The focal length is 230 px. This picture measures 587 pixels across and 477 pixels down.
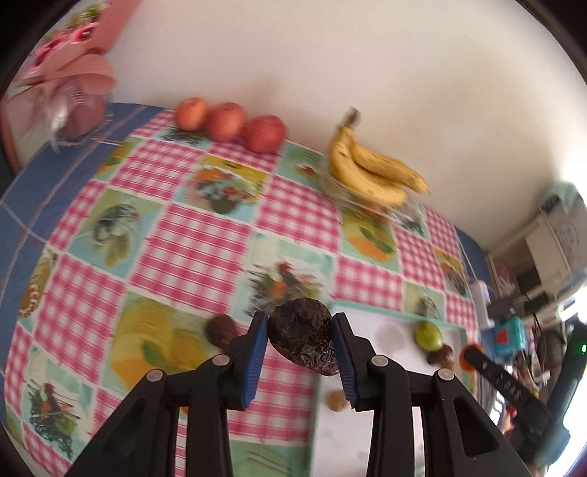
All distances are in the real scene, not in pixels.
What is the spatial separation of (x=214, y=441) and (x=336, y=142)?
360 millimetres

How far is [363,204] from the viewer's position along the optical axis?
33.8 centimetres

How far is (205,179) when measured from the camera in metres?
0.298

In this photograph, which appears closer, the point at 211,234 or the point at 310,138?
the point at 211,234

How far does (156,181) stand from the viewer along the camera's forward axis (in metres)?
0.268

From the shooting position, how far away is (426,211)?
492mm

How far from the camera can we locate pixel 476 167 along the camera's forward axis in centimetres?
38.4

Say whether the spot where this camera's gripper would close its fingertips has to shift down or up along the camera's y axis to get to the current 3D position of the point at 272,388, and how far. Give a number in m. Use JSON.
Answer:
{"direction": "down", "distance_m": 0.102}

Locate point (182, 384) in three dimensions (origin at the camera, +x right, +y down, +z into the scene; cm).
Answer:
(-4.1, 4.5, 6.4)

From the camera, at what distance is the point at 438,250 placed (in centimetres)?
44.1

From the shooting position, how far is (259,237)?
287mm

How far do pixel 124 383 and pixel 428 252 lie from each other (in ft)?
1.759

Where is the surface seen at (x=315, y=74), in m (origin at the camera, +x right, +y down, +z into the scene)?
(0.034, -0.338, 0.310)

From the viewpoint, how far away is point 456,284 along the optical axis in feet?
1.301

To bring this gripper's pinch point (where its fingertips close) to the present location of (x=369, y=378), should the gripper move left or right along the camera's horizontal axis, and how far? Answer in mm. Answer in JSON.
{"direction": "right", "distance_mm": 25}

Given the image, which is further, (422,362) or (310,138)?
(310,138)

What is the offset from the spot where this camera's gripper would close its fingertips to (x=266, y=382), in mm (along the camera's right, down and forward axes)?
(-32, 95, 80)

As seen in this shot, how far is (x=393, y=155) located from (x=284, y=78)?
0.910 ft

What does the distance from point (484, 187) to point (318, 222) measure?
19.22 inches

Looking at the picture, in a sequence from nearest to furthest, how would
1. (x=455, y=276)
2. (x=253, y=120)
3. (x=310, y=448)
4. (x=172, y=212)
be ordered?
(x=310, y=448)
(x=172, y=212)
(x=253, y=120)
(x=455, y=276)

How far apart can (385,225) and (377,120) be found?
216 mm

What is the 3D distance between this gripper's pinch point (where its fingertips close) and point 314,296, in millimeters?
151

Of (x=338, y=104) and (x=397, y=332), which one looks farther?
(x=338, y=104)

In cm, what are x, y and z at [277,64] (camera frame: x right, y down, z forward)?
(-3.6, -35.7, 30.0)

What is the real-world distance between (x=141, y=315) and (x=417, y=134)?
1.819ft

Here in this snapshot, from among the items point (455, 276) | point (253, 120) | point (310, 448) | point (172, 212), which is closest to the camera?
point (310, 448)

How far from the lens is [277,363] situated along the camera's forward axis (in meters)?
0.225
